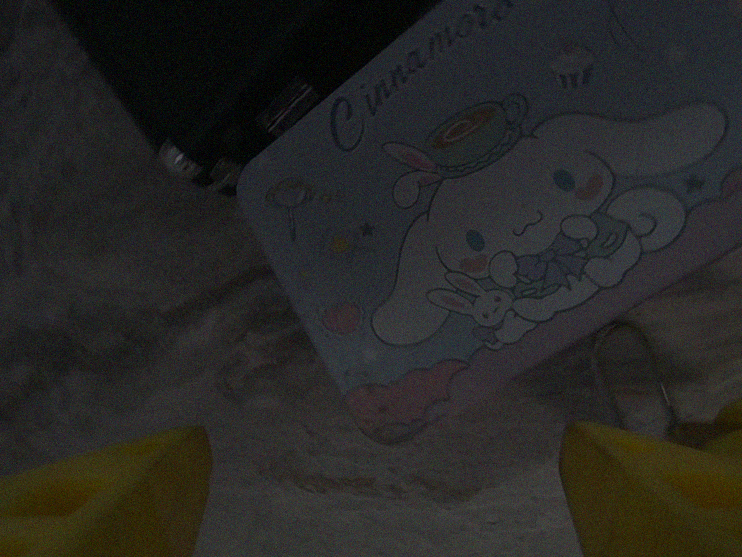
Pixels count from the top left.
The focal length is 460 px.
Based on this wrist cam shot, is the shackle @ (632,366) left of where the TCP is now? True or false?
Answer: false
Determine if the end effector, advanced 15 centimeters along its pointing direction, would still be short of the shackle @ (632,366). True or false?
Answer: false
